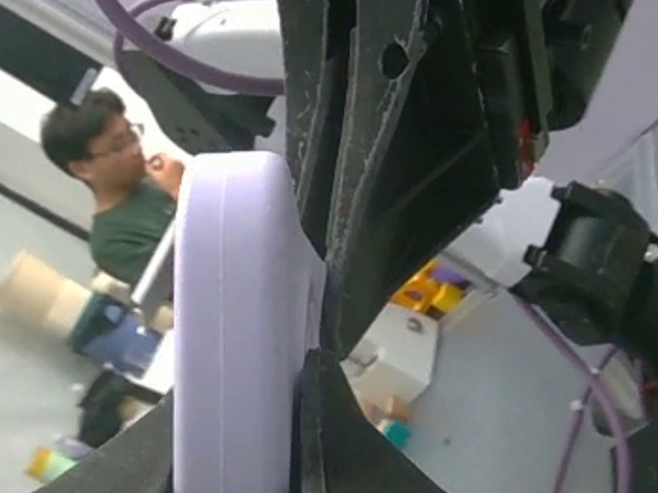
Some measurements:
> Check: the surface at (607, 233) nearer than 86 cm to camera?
Yes.
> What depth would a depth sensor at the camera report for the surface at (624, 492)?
Around 56.1 cm.
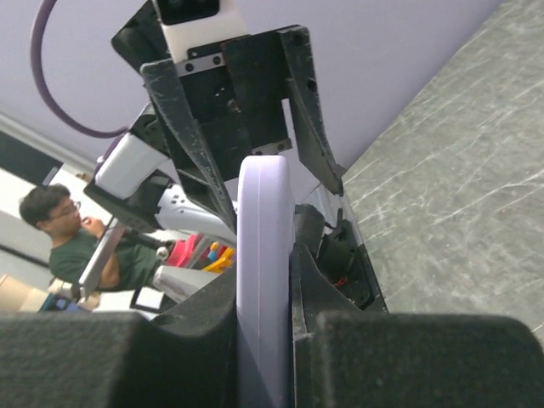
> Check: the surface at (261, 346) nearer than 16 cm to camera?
Yes.
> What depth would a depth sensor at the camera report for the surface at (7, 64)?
Around 71.9 cm.
